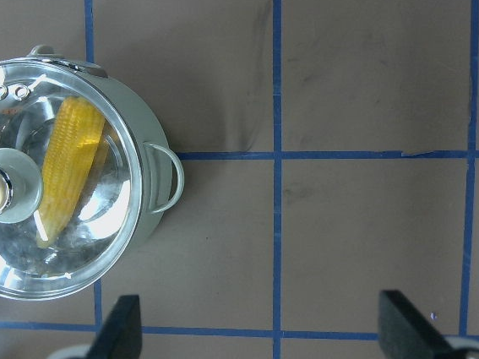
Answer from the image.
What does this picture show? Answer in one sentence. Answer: A silver pot with a clear lid and a yellow, corn-like object visible in it sits at the left of a brownish-grey surface marked with dark blue lines, with the gripper's dark fingers at the bottom.
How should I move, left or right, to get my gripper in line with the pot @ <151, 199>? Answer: Left.
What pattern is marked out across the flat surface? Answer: A grid of dark blue lines
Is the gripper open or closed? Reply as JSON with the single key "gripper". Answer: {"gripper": "open"}
